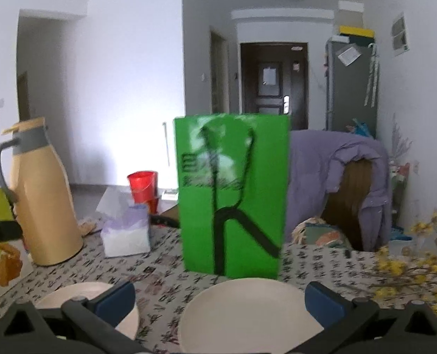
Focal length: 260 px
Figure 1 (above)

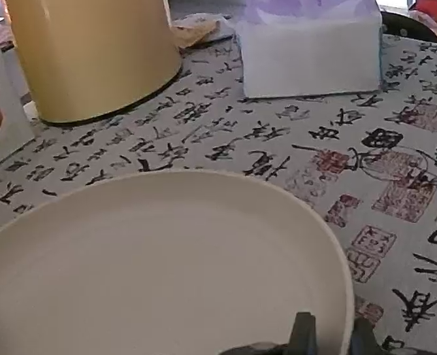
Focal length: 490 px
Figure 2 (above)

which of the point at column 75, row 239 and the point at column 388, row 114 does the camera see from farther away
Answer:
point at column 388, row 114
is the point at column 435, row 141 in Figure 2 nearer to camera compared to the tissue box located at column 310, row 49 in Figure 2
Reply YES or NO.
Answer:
YES
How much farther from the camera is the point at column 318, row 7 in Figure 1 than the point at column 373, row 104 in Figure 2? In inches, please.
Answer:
128.3
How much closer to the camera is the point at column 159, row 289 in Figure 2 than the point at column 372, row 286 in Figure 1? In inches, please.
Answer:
7.2
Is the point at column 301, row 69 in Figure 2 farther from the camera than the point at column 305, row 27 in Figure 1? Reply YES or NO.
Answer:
NO
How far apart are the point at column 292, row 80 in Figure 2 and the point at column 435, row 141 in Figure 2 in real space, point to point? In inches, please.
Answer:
4.7
